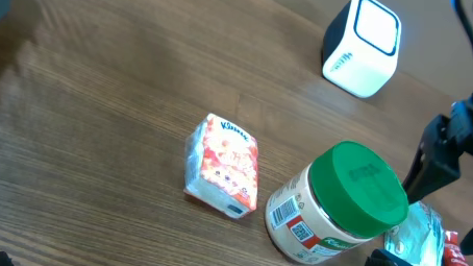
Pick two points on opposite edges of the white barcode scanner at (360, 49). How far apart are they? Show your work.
Actual size ~ 13.8 cm
Edges: (339, 87), (385, 7)
Apparent size = sqrt((385 - 339)**2 + (87 - 7)**2) = 92 px
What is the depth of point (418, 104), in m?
0.57
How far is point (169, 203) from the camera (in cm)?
25.4
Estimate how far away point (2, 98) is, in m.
0.25
